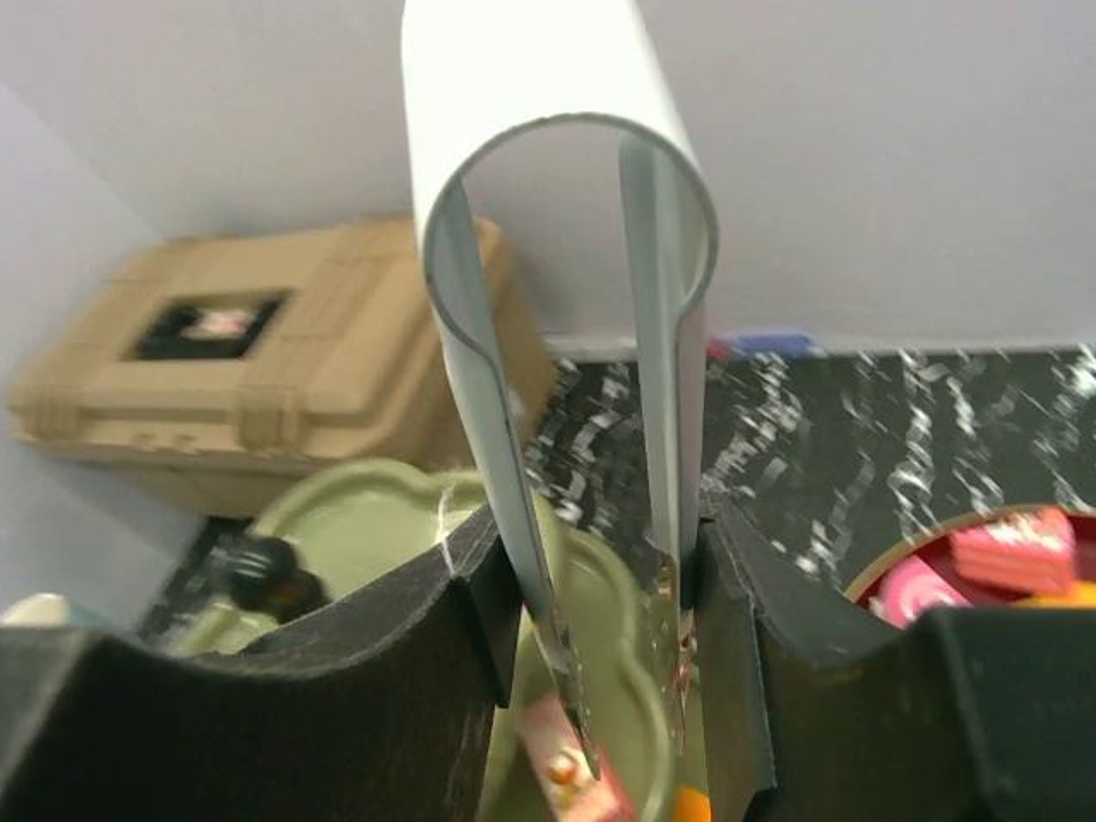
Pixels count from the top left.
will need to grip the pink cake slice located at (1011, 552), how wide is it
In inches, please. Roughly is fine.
2
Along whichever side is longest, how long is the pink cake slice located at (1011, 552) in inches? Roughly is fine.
3
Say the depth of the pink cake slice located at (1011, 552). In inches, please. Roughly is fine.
18
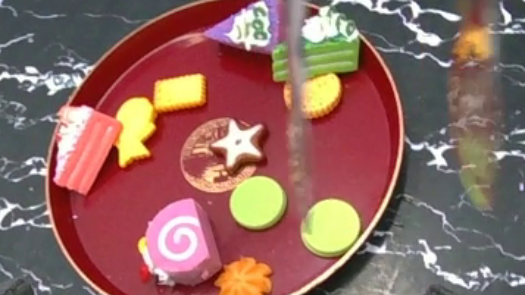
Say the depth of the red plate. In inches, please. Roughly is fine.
21
